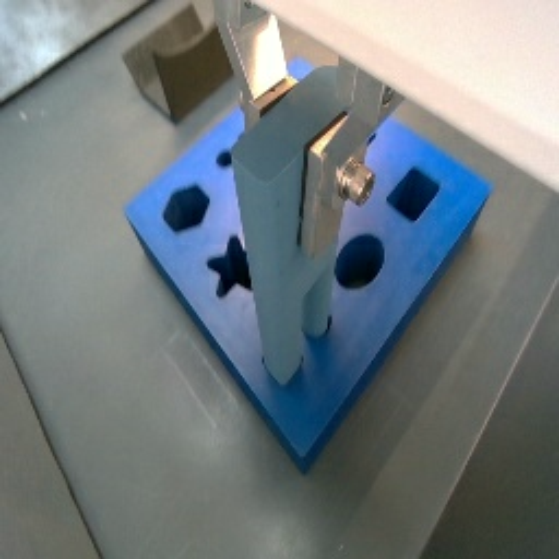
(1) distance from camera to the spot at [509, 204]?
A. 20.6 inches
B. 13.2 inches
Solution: B. 13.2 inches
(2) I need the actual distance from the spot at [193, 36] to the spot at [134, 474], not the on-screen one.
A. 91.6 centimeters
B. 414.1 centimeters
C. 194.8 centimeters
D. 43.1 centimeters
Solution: D. 43.1 centimeters
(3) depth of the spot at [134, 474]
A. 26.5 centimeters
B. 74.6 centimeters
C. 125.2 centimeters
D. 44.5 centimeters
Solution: A. 26.5 centimeters
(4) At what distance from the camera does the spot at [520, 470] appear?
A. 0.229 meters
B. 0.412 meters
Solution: A. 0.229 meters
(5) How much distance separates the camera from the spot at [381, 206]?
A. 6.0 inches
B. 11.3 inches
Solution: B. 11.3 inches
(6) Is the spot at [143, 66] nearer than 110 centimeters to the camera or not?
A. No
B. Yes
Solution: B. Yes
